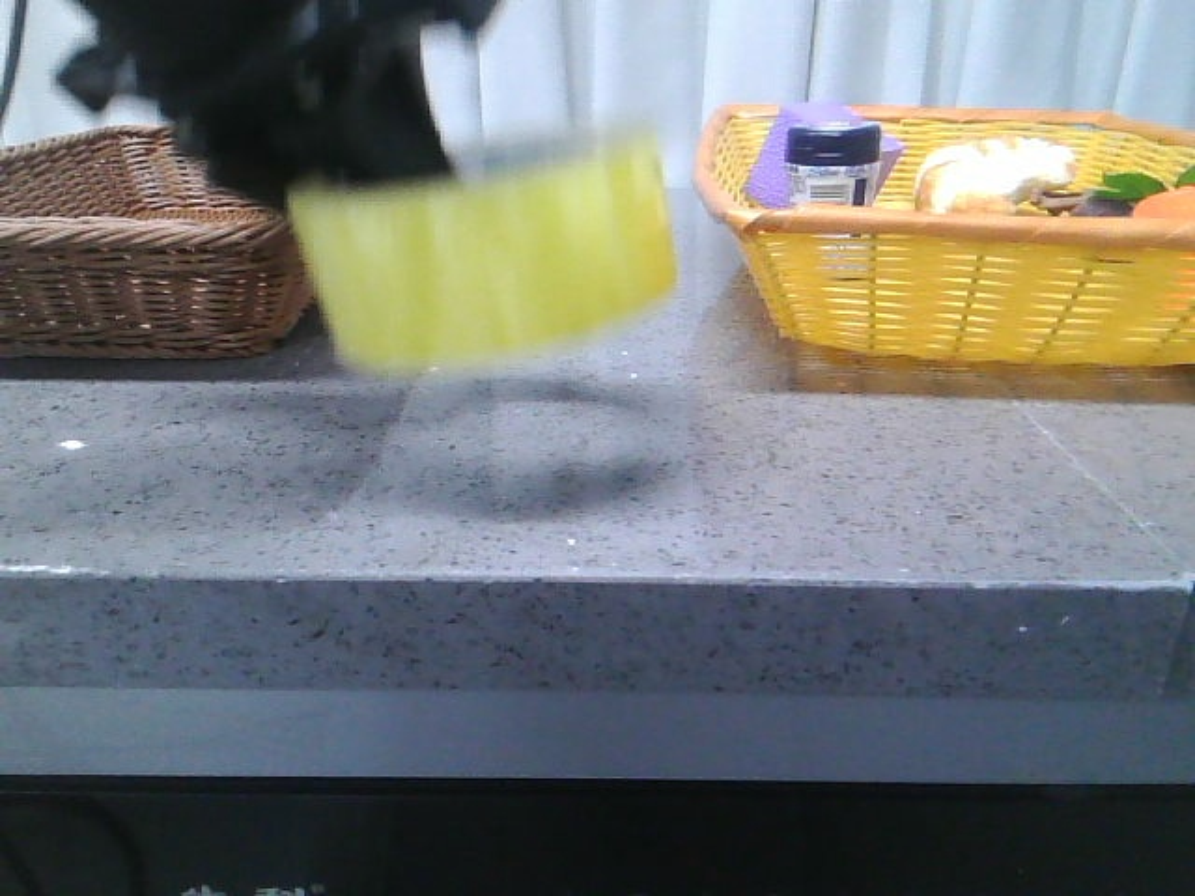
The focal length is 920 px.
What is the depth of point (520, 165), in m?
0.312
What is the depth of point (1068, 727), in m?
0.293
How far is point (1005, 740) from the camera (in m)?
0.295
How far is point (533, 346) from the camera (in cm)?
24.2
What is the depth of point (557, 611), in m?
0.255
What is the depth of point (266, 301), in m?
0.388
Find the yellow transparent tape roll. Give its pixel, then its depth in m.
(450, 271), 0.232 m
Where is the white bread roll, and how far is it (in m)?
(983, 176), 0.581 m
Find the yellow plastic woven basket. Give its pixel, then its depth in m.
(904, 280), 0.347 m
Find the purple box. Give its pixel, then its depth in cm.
(768, 187), 58.0 cm
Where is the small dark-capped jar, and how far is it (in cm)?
(835, 165), 47.0 cm
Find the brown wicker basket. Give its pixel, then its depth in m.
(116, 243), 0.348 m
